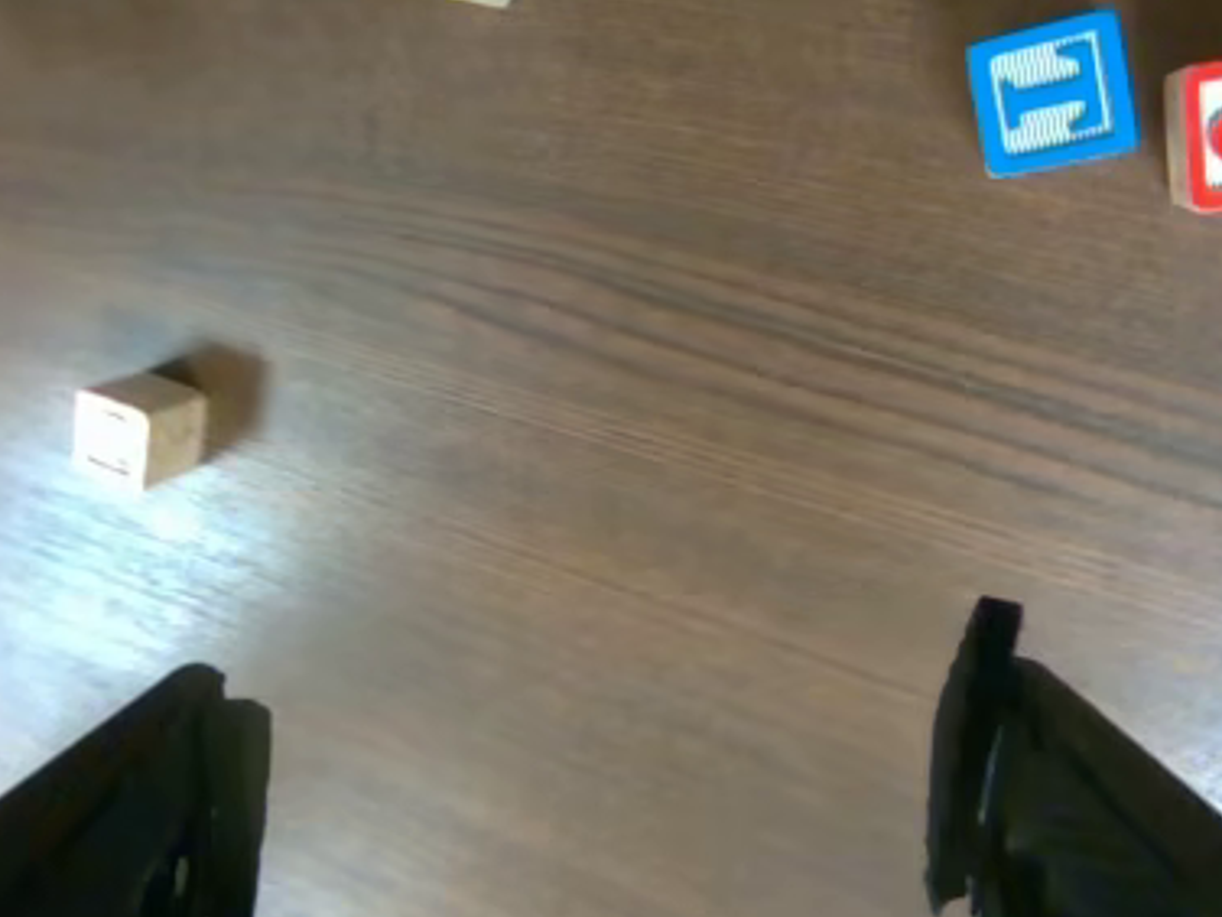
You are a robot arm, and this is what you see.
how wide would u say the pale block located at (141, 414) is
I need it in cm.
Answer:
roughly 4.2 cm
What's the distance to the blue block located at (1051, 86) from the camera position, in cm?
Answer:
The blue block located at (1051, 86) sits about 22.7 cm away.
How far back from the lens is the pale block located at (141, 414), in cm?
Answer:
Close to 35.3 cm.
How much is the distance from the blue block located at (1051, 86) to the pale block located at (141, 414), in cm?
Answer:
I'd say 28.6 cm.
